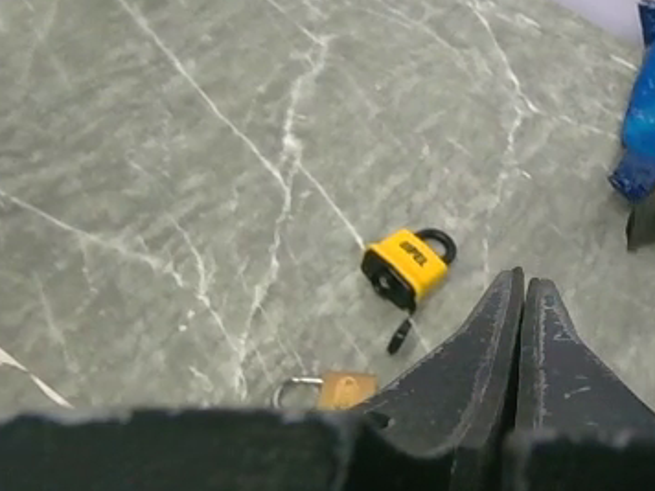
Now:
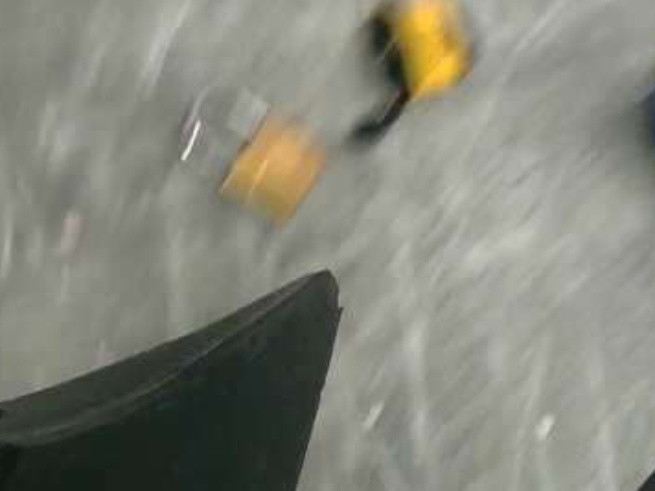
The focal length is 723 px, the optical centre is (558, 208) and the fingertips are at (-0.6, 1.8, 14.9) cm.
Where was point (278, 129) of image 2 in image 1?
[334, 381]
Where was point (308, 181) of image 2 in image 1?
[371, 391]
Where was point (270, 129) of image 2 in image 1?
[328, 384]
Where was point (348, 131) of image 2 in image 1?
[387, 354]
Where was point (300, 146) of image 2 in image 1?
[353, 382]
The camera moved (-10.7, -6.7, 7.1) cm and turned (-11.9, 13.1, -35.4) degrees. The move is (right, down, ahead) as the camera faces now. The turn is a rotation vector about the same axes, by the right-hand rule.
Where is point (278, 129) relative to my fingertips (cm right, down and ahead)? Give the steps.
Same point in image 1: (334, 381)
Lens distortion: small
Without the rotation = (334, 381) rotated by (11.9, -13.1, 35.4) degrees = (127, 16)
Parallax in x = 127 - 278 = -151 px
Pixels from centre = 127 - 558 = -431 px
Depth = (focal length · move right - pixels from centre · move ahead) / parallax = (723 · (-10.7) - (-431) · 7.1) / (-151) = (-7736.1 - (-3060.1)) / (-151) = -4676 / (-151) = 31.0 cm
Right of the camera = (x - centre x) · depth / focal length = (278 - 558) · 31.0 / 723 = -12.0 cm
Down from the camera = (y - centre y) · depth / focal length = (129 - 208) · 31.0 / 723 = -3.4 cm
Offset = (right, down, depth) - fingertips = (-12.0, -3.4, 31.0) - (-0.6, 1.8, 14.9) = (-11.4, -5.2, 16.1) cm
Between the fingers? no
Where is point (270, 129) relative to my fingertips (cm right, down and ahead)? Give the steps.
Same point in image 1: (328, 384)
Lens distortion: small
Without the rotation = (328, 384) rotated by (11.9, -13.1, 35.4) degrees = (119, 15)
Parallax in x = 119 - 270 = -151 px
Pixels from centre = 119 - 558 = -439 px
Depth = (focal length · move right - pixels from centre · move ahead) / parallax = (723 · (-10.7) - (-439) · 7.1) / (-151) = (-7736.1 - (-3116.9)) / (-151) = -4619.2 / (-151) = 30.6 cm
Right of the camera = (x - centre x) · depth / focal length = (270 - 558) · 30.6 / 723 = -12.2 cm
Down from the camera = (y - centre y) · depth / focal length = (129 - 208) · 30.6 / 723 = -3.3 cm
Offset = (right, down, depth) - fingertips = (-12.2, -3.3, 30.6) - (-0.6, 1.8, 14.9) = (-11.6, -5.1, 15.7) cm
Between the fingers? no
